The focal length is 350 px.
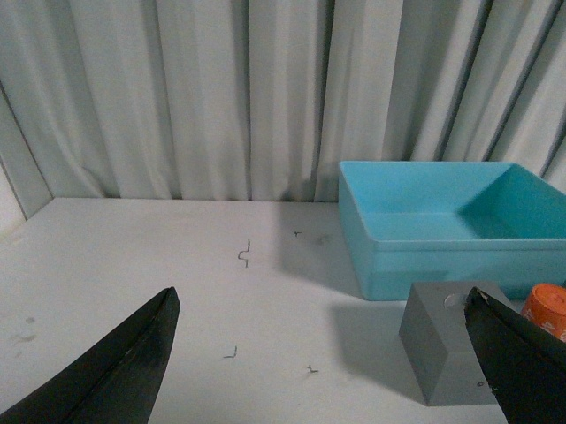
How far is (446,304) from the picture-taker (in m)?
0.341

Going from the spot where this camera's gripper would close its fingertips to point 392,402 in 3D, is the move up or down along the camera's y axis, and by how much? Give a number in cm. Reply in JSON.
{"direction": "down", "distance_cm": 15.9}

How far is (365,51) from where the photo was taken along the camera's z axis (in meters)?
0.513

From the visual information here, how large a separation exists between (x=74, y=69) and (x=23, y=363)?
1.387ft

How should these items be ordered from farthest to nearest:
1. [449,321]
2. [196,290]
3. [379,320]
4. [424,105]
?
1. [424,105]
2. [196,290]
3. [379,320]
4. [449,321]

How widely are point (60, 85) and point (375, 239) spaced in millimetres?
533

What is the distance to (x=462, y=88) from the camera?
1.889 ft

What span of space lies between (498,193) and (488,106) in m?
0.163

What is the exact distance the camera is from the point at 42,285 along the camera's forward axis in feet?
1.557

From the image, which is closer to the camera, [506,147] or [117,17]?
[117,17]

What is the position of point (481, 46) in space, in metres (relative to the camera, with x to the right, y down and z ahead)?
(0.302, -0.259, 0.531)

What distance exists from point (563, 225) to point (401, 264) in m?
0.282

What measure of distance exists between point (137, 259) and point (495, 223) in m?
0.611

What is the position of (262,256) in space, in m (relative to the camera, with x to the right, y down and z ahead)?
(-0.031, 0.060, 0.537)

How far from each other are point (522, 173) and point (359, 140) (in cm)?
28.1

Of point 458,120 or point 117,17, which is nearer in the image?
point 117,17

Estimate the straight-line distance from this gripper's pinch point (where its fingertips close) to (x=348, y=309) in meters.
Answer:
0.366

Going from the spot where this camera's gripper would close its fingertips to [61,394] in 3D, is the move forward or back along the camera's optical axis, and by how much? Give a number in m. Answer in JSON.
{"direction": "back", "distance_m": 0.039}

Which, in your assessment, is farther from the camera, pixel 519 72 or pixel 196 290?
pixel 519 72

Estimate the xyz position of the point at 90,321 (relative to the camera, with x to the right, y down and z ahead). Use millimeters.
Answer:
(-232, 127, 423)

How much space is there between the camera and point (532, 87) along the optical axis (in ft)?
1.827

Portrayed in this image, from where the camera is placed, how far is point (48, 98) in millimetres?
554

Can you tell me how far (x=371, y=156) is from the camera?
62.2 cm

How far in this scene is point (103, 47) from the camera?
508 mm

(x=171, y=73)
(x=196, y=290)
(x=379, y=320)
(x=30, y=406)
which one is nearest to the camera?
(x=30, y=406)

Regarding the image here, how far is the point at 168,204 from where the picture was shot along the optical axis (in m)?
0.666

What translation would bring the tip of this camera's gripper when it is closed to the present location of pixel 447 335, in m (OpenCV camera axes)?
(0.136, 0.083, 0.207)
